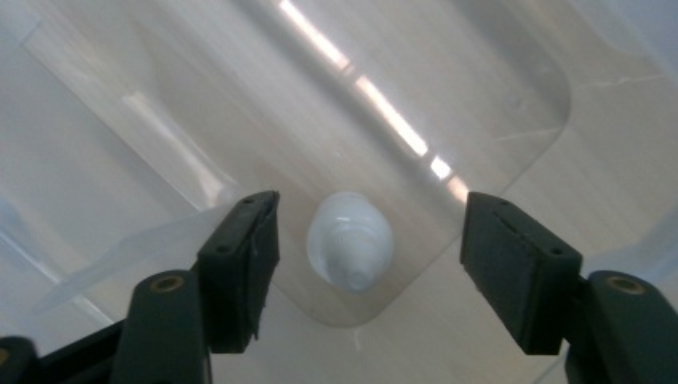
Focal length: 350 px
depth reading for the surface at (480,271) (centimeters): 9.5
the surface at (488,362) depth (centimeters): 18.6
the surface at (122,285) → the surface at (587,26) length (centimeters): 26.3
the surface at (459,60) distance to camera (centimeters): 16.7
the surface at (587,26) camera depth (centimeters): 16.7
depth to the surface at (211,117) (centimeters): 16.6
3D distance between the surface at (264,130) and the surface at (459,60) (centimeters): 10.0
